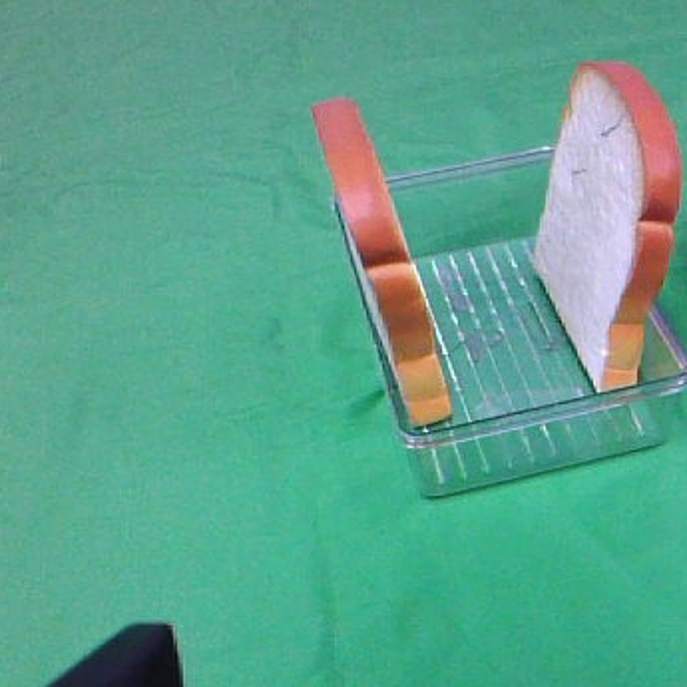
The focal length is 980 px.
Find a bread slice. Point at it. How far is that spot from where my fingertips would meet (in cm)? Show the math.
Where the fingertips would meet: pixel (465, 686), depth ≈ 12.1 cm
Bread slice: pixel (614, 198), depth ≈ 42.5 cm
Forward = object depth - fingertip depth = 42.5 - 12.1 = 30.4 cm
Right of the fingertips ≈ 6.4 cm
Down from the fingertips ≈ -13.1 cm
Straight-line distance = sqrt(forward^2 + right^2 + down^2) = sqrt(30.4^2 + 6.4^2 + (-13.1)^2) = 33.7 cm
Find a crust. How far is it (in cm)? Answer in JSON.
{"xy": [658, 134], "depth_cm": 39.3}
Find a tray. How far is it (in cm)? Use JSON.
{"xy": [530, 413], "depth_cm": 41.9}
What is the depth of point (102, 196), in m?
0.618
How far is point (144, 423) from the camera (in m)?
0.489
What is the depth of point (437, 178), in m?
0.543
